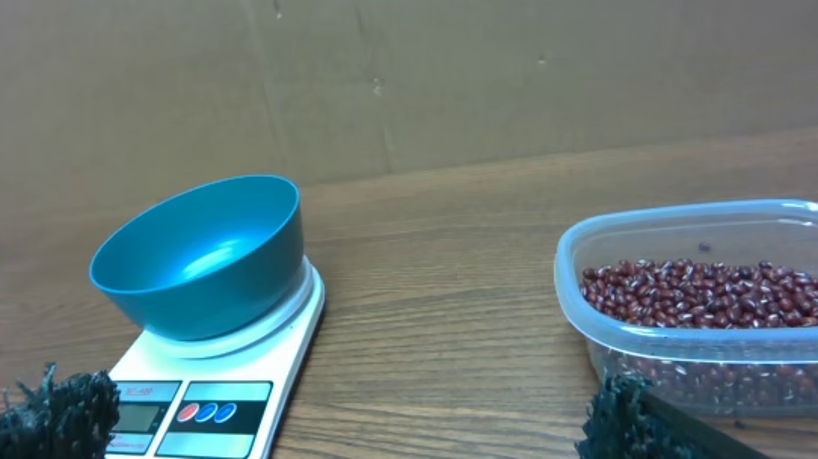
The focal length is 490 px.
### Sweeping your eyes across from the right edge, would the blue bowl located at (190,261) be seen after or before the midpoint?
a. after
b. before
a

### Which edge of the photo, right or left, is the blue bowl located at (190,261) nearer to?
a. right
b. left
b

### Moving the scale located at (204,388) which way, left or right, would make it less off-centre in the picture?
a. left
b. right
b

